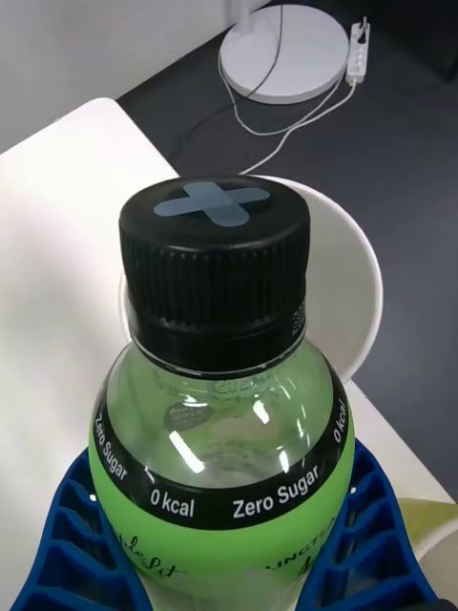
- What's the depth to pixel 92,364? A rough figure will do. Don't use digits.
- fifty-three centimetres
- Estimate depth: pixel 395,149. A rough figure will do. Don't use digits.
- one hundred forty-eight centimetres
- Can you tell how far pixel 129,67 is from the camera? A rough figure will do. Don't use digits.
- one hundred sixty-seven centimetres
